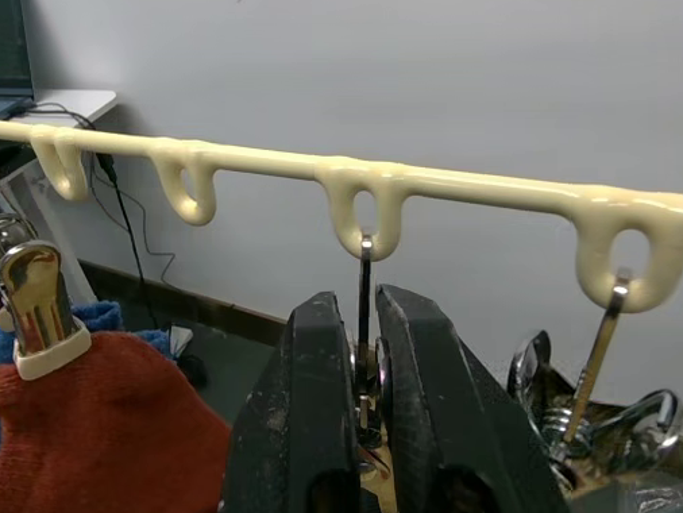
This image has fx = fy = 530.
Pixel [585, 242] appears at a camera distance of ten centimetres.
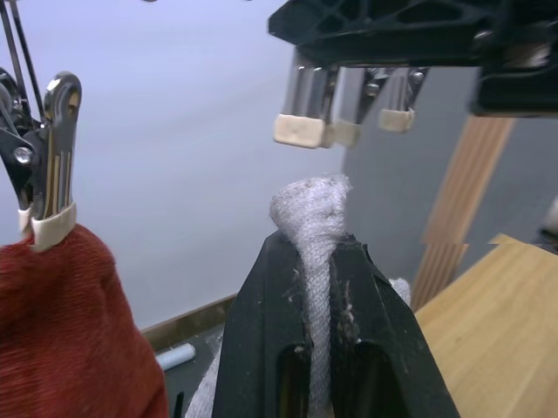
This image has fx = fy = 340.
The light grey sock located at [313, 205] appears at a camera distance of eight centimetres.
